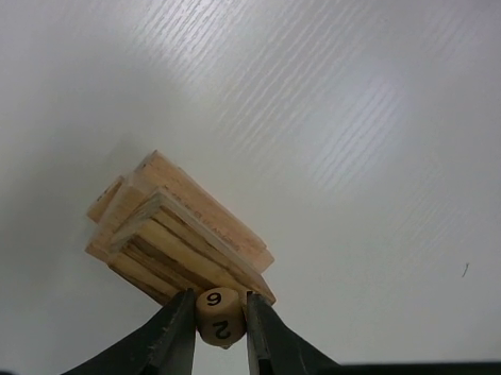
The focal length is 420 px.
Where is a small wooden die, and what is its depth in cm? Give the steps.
Position in the image: (219, 316)
Edge pixels: (221, 287), (221, 347)
Size in pixels = 347 - 287 = 60 px
Real size ≈ 2.1 cm
Depth = focal length * real size / size in pixels = 420 * 2.1 / 60 = 14.7 cm
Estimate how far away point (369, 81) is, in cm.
22.6
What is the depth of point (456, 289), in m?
0.295
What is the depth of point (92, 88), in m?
0.200
